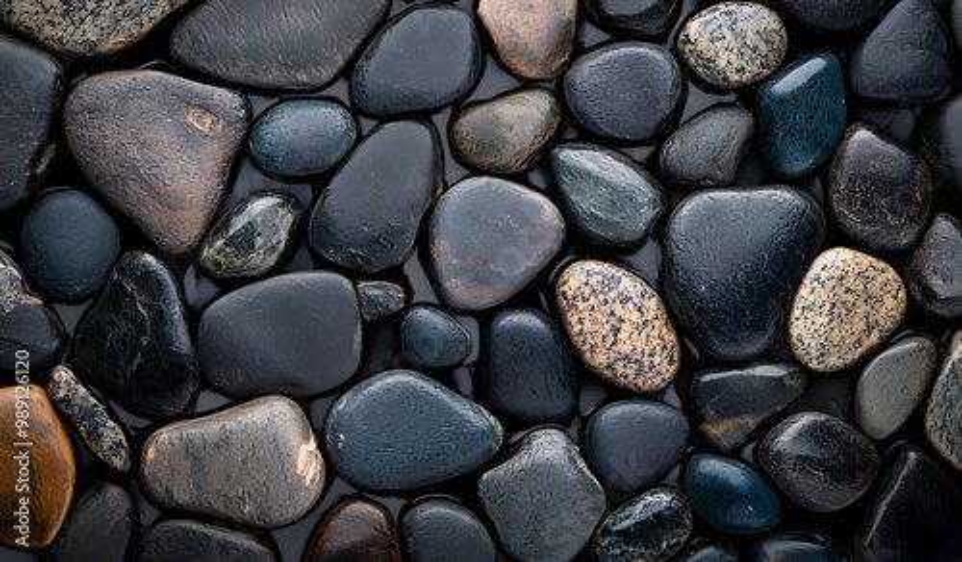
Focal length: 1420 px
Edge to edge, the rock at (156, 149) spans 2.3 inches.
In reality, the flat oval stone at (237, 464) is 1.4 inches wide.
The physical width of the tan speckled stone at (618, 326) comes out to 1.2 inches.
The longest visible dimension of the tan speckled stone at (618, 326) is 1.9 inches.
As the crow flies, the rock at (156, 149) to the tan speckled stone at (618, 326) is 6.1 inches.
